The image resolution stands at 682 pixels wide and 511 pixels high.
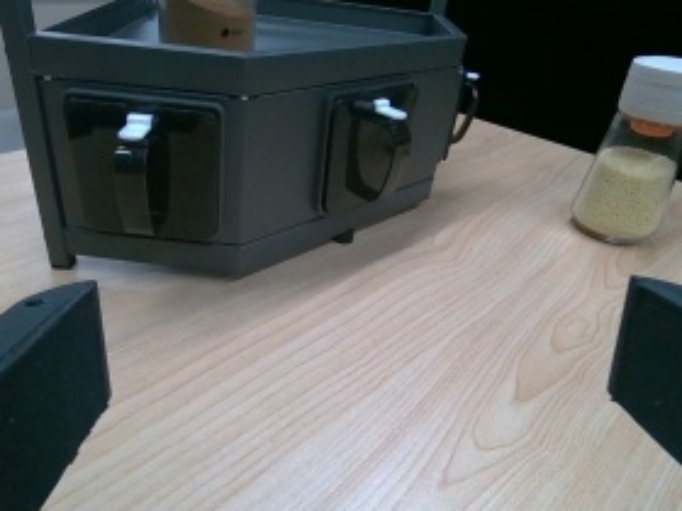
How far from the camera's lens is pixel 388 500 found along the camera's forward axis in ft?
0.775

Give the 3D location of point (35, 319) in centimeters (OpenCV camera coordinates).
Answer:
(-4.3, 0.9, 7.1)

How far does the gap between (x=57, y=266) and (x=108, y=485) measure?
0.692 feet

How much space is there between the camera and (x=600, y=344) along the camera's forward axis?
1.223 ft

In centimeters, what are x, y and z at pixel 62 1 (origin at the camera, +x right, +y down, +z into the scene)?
(-81.6, -74.5, 149.5)

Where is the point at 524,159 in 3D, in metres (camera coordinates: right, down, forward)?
(0.254, -0.133, 0.758)

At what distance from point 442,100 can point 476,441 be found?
31.0 cm

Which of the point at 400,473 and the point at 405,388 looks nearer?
the point at 400,473

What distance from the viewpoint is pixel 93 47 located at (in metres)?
0.311

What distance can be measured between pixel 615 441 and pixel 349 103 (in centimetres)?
27.5

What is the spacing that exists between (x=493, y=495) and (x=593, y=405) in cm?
10.4

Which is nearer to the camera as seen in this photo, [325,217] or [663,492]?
[663,492]

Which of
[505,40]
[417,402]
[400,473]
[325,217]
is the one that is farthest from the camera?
[505,40]

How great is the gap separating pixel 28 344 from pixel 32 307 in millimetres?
12

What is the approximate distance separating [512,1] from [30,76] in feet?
3.113

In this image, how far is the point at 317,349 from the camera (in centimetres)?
32.4

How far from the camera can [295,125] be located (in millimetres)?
372

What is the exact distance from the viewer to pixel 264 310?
0.355m

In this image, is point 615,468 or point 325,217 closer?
point 615,468

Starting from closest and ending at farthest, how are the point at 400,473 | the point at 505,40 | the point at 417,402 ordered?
the point at 400,473
the point at 417,402
the point at 505,40

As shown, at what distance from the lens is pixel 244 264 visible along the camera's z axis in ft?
1.273

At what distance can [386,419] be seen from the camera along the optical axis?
28.0cm

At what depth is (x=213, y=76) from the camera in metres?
0.327
